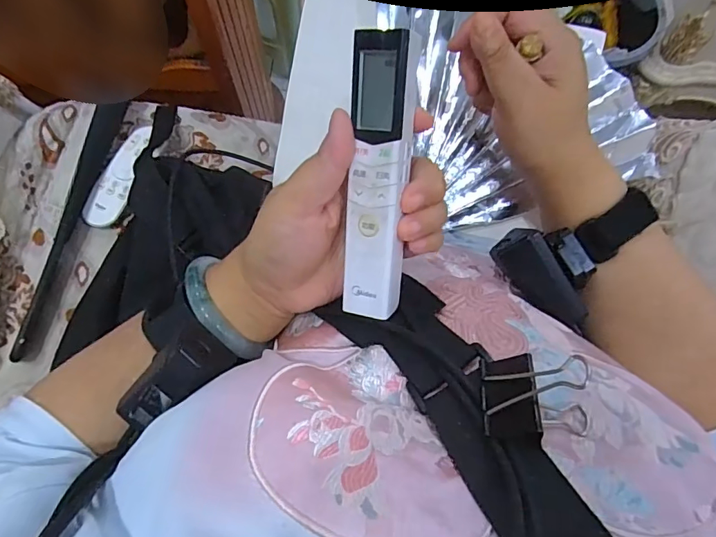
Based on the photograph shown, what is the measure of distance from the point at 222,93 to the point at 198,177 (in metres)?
0.339

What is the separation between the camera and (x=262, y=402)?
0.215 meters

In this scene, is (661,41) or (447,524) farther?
(661,41)

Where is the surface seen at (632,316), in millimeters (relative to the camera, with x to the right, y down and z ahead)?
(173, 30, 293)

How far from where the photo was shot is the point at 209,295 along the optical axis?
28.0cm

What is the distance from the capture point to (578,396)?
0.775 feet

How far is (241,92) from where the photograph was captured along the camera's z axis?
783 millimetres

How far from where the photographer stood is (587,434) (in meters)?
0.221

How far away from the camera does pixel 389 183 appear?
0.794 feet

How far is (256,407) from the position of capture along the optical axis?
21.3 centimetres

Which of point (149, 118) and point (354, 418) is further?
point (149, 118)

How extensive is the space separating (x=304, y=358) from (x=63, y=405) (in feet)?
0.503

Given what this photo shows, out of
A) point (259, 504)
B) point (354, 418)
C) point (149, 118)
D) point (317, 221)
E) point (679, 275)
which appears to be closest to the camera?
point (259, 504)

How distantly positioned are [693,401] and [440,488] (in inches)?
7.18

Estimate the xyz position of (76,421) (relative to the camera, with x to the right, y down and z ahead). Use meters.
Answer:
(-0.169, 0.092, 0.280)

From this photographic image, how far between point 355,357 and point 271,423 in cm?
6.9

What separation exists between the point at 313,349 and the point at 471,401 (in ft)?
0.304

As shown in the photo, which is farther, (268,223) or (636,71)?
(636,71)

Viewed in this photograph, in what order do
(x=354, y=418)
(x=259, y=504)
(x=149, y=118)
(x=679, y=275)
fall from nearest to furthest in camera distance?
(x=259, y=504), (x=354, y=418), (x=679, y=275), (x=149, y=118)

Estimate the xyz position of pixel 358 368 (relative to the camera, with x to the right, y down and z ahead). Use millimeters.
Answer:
(0, 55, 257)

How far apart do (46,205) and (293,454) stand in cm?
50.9

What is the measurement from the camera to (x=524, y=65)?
10.89 inches

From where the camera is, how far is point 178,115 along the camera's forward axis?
59.4 cm
